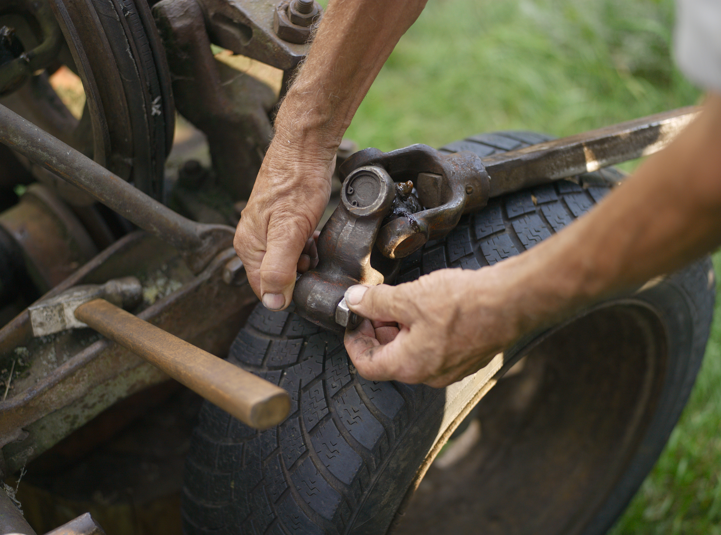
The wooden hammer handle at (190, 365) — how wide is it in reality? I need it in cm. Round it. 3 cm.
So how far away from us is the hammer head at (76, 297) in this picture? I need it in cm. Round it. 83 cm.
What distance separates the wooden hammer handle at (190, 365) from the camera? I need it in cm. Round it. 67 cm.
